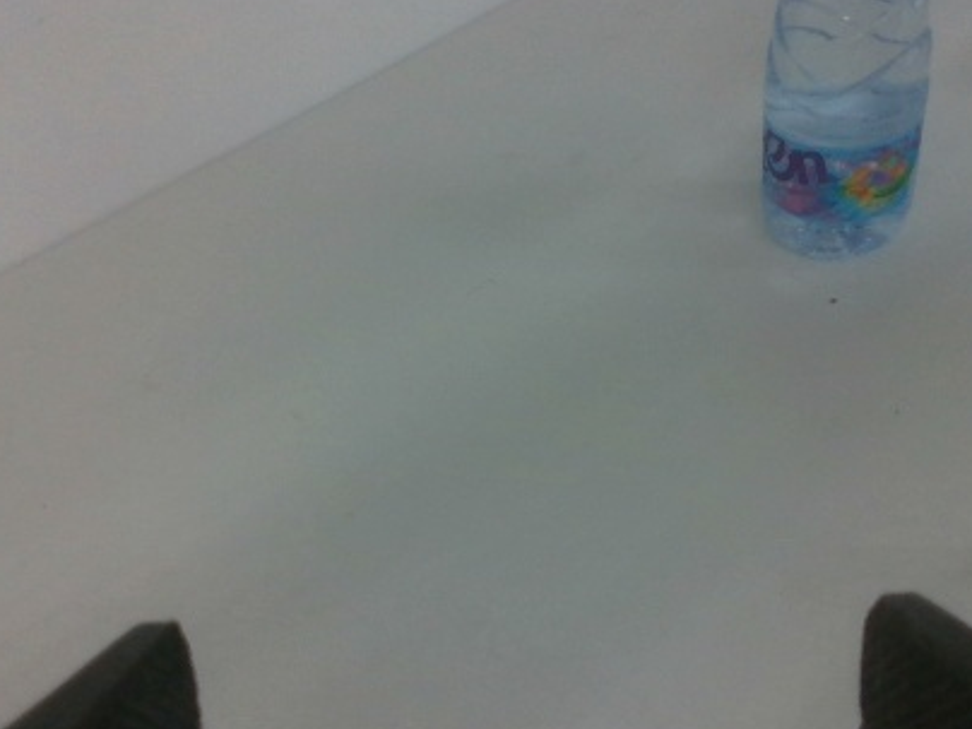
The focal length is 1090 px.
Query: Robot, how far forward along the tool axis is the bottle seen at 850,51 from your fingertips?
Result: About 328 mm.
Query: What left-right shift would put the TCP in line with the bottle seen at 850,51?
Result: 126 mm to the right.
